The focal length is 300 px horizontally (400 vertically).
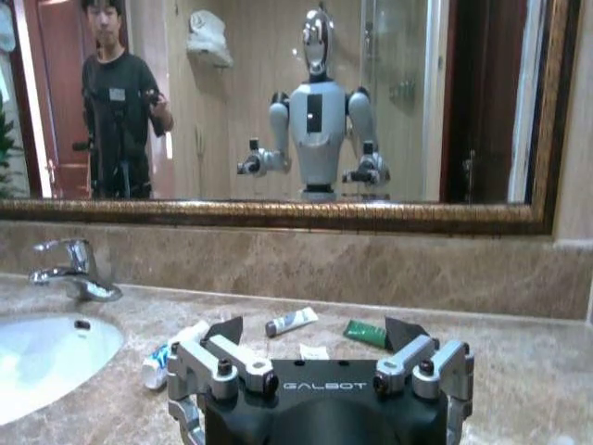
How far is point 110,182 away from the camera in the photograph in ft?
5.33

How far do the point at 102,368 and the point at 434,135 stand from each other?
2114 millimetres

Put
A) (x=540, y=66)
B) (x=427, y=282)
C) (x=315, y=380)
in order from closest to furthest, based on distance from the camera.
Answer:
1. (x=315, y=380)
2. (x=540, y=66)
3. (x=427, y=282)

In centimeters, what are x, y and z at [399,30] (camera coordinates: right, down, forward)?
(91.3, -134.7, 272.6)

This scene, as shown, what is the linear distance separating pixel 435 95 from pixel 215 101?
1914mm

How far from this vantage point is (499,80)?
4.193 ft

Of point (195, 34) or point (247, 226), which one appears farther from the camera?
point (195, 34)

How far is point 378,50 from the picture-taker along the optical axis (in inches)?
111.62

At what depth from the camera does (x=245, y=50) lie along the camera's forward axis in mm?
2873

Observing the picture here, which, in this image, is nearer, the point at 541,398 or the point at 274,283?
the point at 541,398

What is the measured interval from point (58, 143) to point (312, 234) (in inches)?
91.55

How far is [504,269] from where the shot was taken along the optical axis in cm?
61.3

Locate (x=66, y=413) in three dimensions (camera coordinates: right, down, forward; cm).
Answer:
(-33.8, 20.1, 43.6)

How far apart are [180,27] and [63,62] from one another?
0.83 metres

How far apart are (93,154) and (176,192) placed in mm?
637

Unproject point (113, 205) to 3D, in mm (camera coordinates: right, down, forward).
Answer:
(-478, -45, 776)

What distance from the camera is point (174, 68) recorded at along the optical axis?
228.6cm

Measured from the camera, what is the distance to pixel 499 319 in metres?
0.62

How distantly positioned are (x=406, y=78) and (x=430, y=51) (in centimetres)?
83.1

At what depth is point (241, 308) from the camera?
696 mm

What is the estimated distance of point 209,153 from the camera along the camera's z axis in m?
2.75

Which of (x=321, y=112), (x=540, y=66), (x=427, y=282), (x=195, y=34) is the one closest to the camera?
(x=540, y=66)

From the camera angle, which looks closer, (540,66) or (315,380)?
(315,380)
